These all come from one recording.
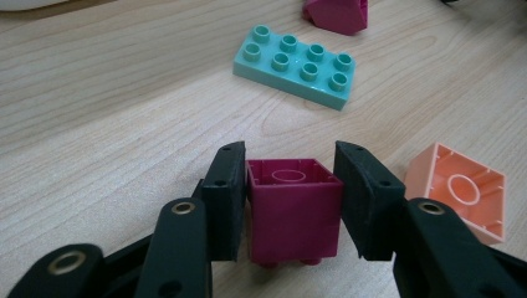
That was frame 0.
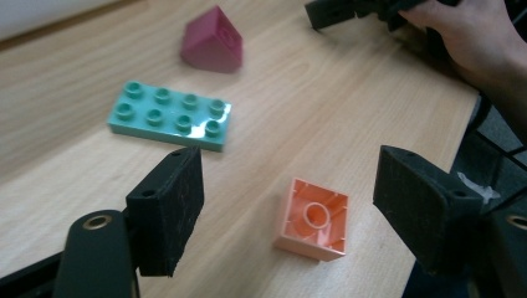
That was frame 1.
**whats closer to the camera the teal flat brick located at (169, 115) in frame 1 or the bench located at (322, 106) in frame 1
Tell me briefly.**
Looks like the teal flat brick.

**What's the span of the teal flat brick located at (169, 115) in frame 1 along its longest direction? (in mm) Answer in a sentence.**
I'd say 62 millimetres.

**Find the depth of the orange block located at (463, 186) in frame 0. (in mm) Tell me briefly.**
Somewhere near 111 millimetres.

